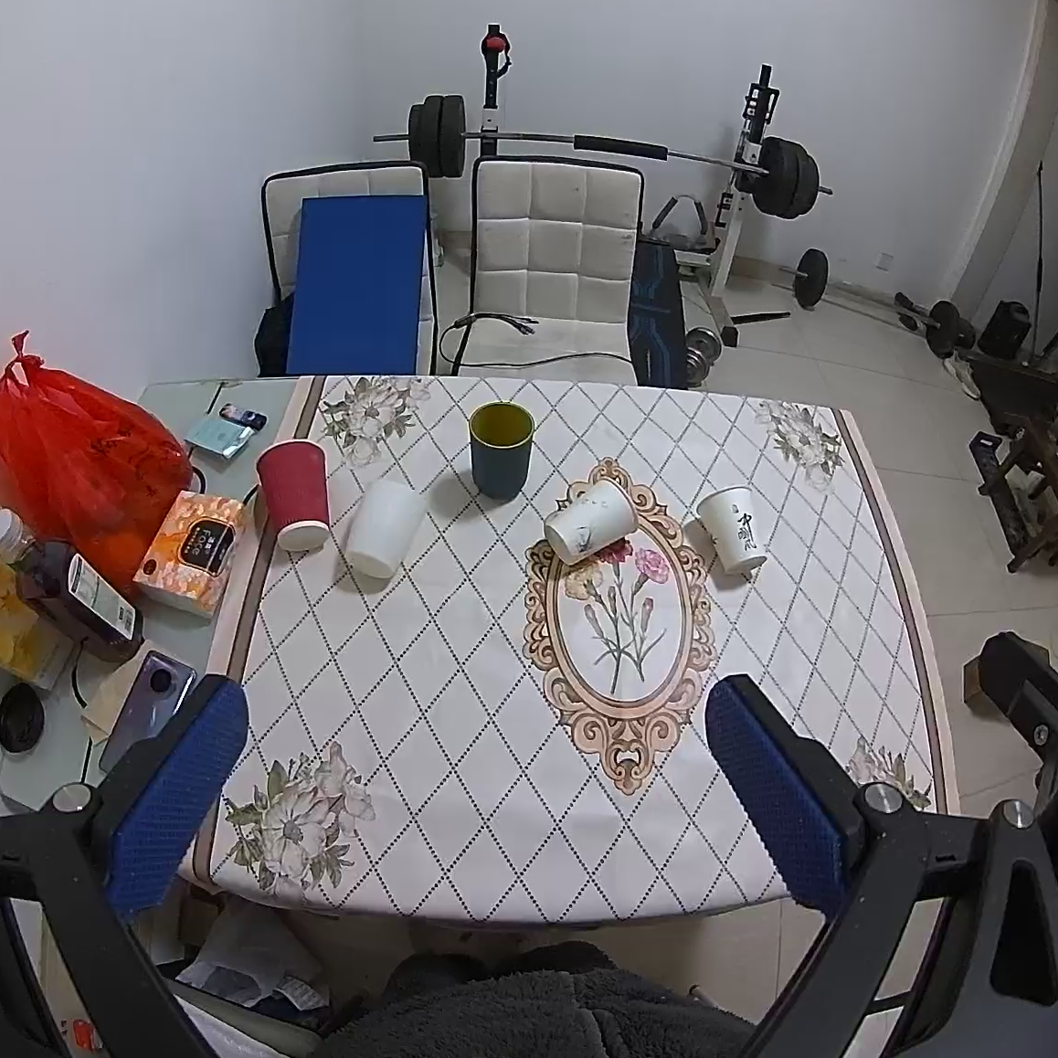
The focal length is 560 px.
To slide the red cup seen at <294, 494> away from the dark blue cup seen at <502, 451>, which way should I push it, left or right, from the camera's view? Left
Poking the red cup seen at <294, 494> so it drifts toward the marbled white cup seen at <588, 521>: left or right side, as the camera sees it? Left
